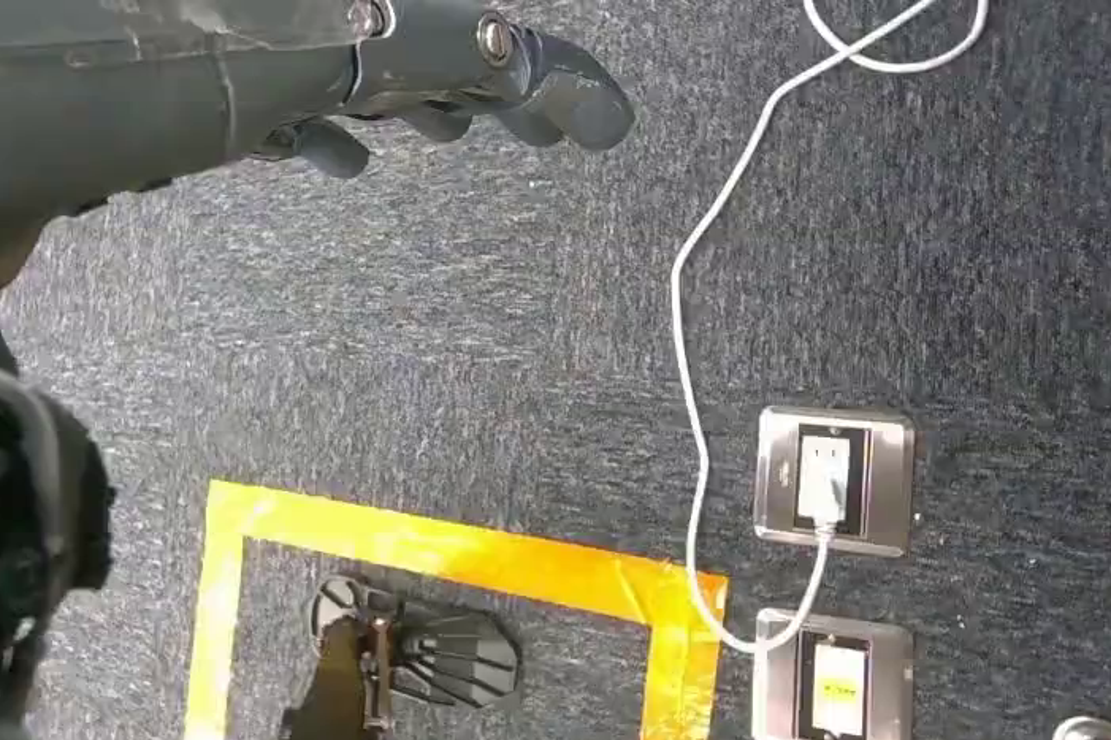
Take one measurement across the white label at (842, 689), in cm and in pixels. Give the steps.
Actual size ≈ 3.8 cm
Opposite edges: (814, 688), (864, 691)
Size in the image = √((864 - 814)² + (691 - 688)²) = 50 px
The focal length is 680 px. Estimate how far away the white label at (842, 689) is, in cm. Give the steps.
Depth = focal length × actual size / size in the image = 680 × 3.8 / 50 = 51.7 cm
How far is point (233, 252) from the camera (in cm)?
82.0
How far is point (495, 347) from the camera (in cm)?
68.5
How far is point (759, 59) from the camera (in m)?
0.61
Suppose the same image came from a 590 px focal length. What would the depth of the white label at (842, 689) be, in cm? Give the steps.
Depth = focal length × actual size / size in the image = 590 × 3.8 / 50 = 44.8 cm
